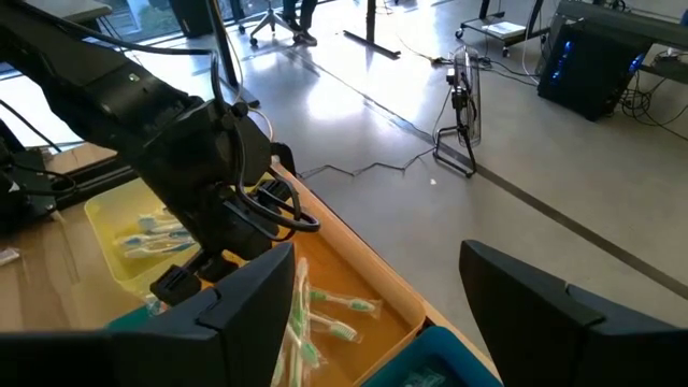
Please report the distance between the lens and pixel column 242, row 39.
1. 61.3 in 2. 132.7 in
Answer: 2
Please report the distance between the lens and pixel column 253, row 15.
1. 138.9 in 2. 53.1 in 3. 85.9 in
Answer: 1
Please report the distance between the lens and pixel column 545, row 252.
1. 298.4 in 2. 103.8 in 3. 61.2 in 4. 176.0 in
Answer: 3
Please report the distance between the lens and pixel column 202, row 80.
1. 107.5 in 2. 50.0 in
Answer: 1
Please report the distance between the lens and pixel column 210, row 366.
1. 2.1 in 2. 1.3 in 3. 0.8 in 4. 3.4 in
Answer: 1
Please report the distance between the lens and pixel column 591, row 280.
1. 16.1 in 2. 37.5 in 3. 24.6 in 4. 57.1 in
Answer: 4
